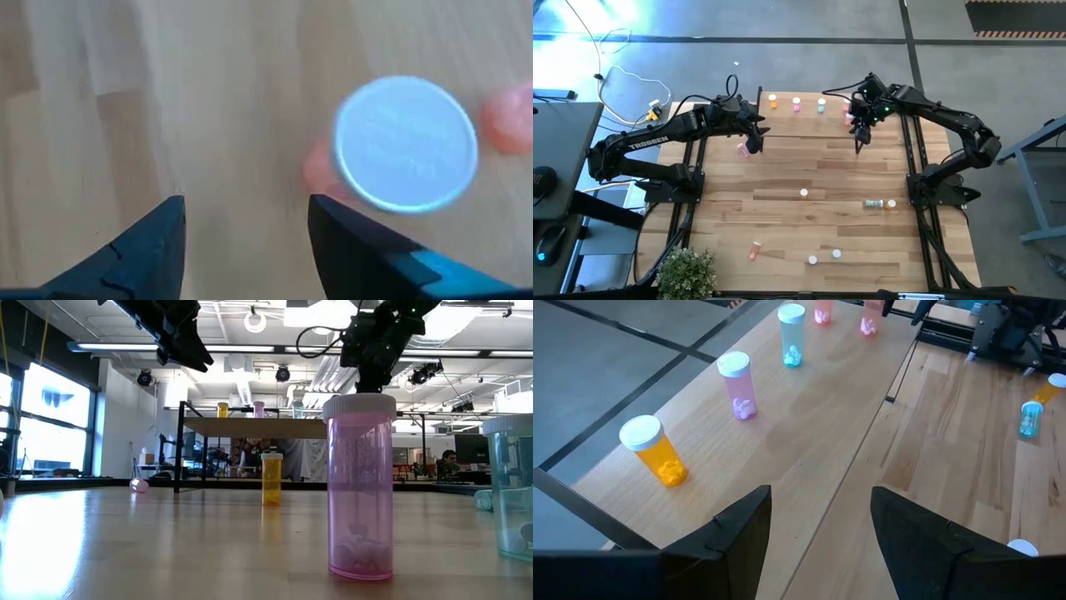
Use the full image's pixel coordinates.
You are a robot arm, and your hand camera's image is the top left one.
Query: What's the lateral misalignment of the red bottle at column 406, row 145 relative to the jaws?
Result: right by 0.026 m
